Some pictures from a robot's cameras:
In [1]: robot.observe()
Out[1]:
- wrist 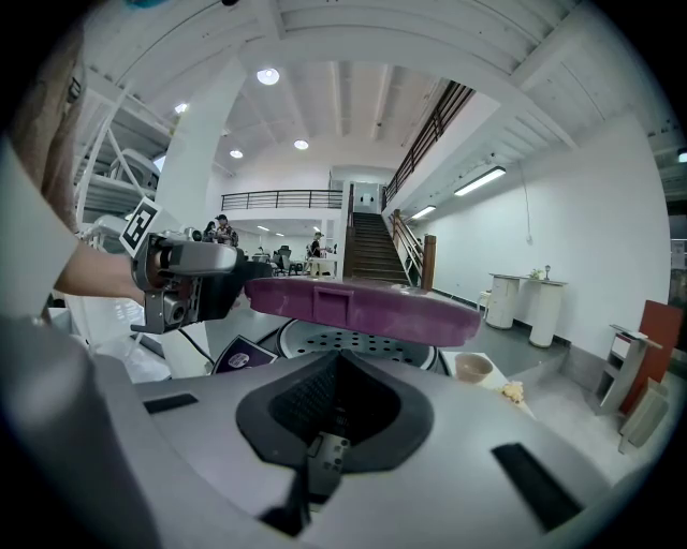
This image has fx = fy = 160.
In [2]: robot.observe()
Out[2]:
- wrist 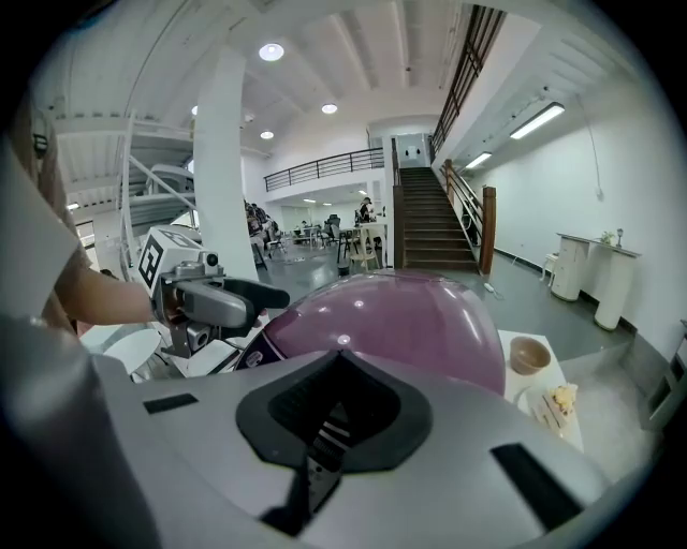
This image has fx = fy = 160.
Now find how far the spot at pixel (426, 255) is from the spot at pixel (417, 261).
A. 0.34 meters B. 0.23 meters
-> B
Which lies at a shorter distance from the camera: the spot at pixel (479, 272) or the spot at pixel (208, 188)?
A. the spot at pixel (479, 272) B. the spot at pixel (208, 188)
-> B
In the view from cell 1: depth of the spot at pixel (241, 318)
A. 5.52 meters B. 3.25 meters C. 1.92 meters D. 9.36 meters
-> C
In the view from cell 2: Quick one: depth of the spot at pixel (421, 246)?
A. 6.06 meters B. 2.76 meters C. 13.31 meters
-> B
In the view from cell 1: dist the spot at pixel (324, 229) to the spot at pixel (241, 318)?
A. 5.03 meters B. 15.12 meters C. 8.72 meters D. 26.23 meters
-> A
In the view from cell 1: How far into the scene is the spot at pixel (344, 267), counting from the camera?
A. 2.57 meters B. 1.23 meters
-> A
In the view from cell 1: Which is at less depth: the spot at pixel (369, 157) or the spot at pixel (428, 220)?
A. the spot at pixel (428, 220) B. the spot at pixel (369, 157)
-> A
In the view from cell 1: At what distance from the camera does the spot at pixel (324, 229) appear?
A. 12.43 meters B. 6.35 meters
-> B
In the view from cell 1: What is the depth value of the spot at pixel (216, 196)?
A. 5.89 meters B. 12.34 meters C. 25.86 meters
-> A
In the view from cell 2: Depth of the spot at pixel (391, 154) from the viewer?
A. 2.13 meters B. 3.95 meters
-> A
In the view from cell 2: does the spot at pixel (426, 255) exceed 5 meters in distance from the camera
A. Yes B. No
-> B
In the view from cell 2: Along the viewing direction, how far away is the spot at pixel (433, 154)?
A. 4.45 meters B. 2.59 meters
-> A
